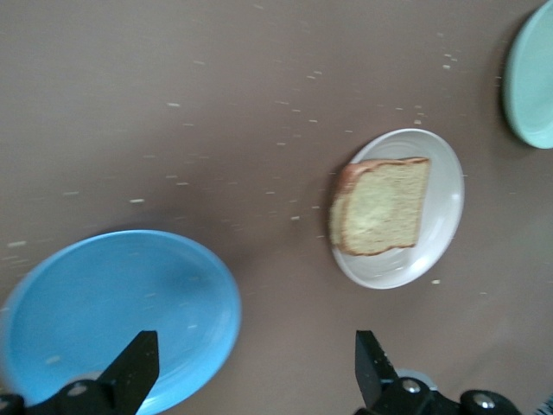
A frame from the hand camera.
What depth would a depth sensor at the camera report for the surface at column 505, row 98?
The depth is 45 centimetres.

What's the depth of the surface at column 448, row 366 in this frame?
About 56 centimetres from the camera.

is the surface at column 533, row 348 more distant from the lens than the surface at column 336, row 217
True or false?
true

Could you estimate how far the surface at column 524, row 239 is from the camera?
Roughly 55 centimetres from the viewpoint.

Distance of the surface at column 189, row 305 from the lens?
Around 34 centimetres.

Next, the distance between the surface at column 189, row 305 and the surface at column 524, row 239.
Around 55 centimetres, point to point.

What distance is the surface at column 511, row 322 from the camera at?
Close to 60 centimetres.

